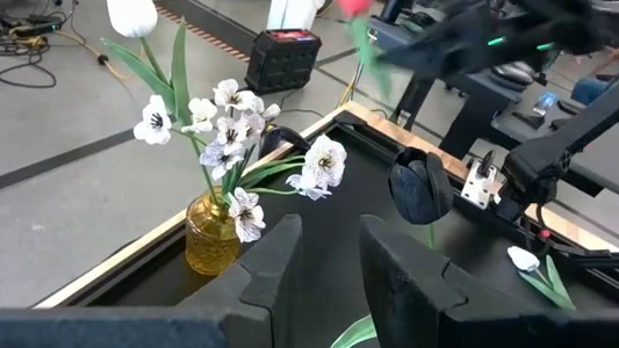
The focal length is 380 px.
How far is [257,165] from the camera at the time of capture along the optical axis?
628mm

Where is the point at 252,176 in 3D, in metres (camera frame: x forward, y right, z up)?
(0.589, -0.090, -0.004)

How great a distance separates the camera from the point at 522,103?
1.079 meters

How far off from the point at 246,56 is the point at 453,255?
106.97 inches

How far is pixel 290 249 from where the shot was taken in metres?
0.081

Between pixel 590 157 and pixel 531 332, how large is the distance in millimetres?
1158

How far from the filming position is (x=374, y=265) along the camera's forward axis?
9.2cm

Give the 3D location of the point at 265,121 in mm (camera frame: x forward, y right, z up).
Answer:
(310, -37, 44)

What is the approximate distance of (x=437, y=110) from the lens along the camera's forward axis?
318.7 centimetres

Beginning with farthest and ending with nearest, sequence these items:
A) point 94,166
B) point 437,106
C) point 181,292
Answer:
point 437,106 → point 94,166 → point 181,292

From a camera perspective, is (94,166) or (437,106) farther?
(437,106)

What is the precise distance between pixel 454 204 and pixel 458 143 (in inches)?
14.88

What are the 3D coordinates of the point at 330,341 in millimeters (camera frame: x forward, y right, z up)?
(435, 24, -192)

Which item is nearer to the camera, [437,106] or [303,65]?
[303,65]

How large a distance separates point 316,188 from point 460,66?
0.251 m

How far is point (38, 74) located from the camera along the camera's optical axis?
2034 mm

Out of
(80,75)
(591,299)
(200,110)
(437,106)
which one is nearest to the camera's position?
(200,110)

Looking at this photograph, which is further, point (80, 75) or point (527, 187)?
point (80, 75)

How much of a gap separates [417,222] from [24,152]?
74.75 inches

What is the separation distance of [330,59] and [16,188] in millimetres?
2658

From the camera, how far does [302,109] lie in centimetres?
259.6

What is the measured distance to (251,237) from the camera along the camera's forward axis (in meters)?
0.222

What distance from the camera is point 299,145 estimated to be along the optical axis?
0.683m
